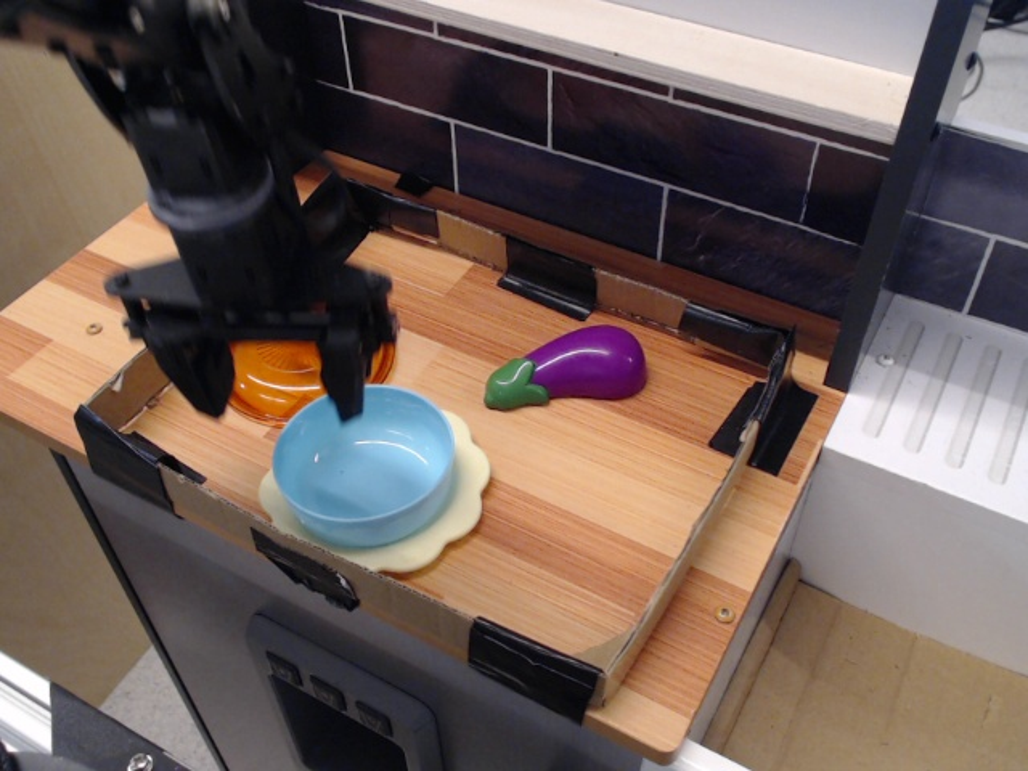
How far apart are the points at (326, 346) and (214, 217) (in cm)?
6.7
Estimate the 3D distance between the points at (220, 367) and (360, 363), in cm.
7.1
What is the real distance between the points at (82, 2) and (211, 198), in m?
0.09
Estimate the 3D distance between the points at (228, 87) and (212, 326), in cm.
11.3
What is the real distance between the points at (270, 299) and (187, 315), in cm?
4.7
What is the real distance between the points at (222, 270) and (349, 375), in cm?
6.1
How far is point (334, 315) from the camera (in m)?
0.35
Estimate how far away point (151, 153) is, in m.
0.29
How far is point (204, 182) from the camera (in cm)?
29.6
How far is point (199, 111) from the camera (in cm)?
27.9
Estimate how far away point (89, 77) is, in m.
0.27
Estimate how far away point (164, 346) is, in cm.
35.4
